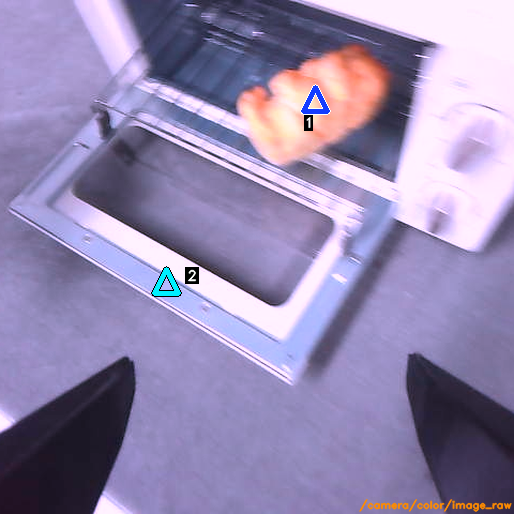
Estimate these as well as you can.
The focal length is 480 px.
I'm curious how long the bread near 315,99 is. 10.7 cm.
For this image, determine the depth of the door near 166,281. 39.2 cm.
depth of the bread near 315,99 33.8 cm.
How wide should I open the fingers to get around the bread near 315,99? 5.9 cm.
